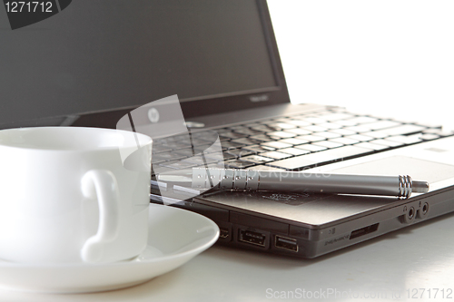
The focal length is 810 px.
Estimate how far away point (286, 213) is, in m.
0.399
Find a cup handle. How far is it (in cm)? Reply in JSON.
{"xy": [106, 211], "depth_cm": 35.4}
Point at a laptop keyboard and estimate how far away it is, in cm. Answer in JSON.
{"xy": [291, 142], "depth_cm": 55.1}
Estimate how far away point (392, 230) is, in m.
0.436
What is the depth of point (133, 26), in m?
0.590
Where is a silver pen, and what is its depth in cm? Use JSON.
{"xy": [292, 181], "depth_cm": 42.4}
